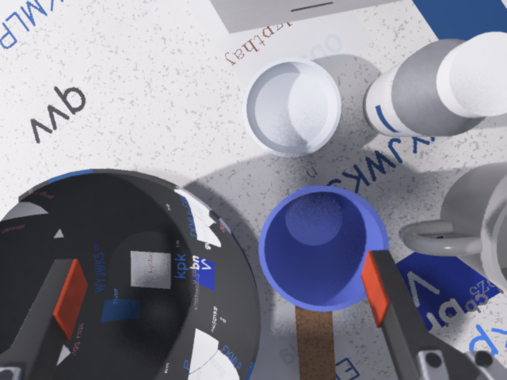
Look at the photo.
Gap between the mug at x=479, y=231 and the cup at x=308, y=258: 1.0 inches
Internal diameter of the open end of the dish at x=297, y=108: 2.4 inches
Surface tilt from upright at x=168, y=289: 90°
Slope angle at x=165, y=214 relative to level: 43°
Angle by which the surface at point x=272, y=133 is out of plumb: 90°
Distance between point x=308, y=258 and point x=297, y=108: 4.1 inches
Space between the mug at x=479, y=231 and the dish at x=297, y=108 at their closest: 3.0 inches
